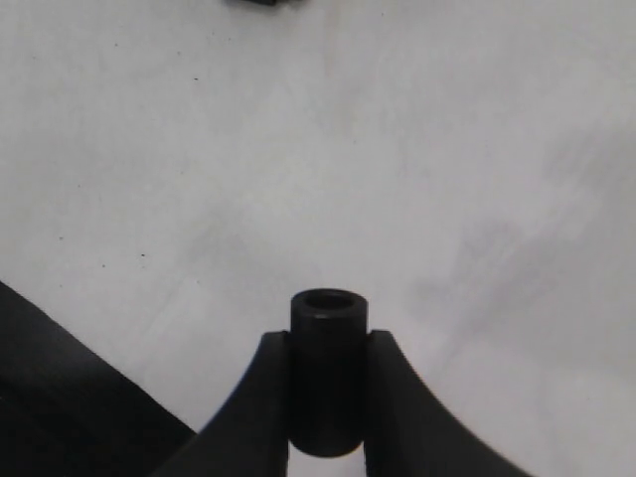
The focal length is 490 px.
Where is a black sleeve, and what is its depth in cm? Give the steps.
Position in the image: (328, 328)
Edges: (328, 288), (328, 456)
Apparent span = 456 - 288 = 168 px
Physical span ≈ 3.6 cm
Depth = focal length * physical span / apparent span = 490 * 3.6 / 168 = 10.5 cm
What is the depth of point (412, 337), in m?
0.274
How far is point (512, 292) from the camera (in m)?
0.271
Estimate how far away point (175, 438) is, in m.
0.274
